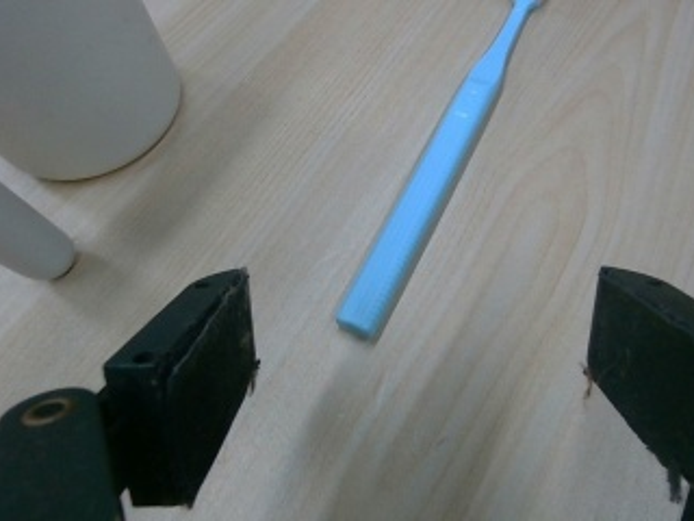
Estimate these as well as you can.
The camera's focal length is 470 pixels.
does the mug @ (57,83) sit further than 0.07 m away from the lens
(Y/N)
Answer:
Y
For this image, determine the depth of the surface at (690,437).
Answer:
approx. 0.065 m
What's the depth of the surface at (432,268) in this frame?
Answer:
approx. 0.146 m
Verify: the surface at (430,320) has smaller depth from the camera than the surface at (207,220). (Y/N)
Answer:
Y
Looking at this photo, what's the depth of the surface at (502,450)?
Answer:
approx. 0.120 m
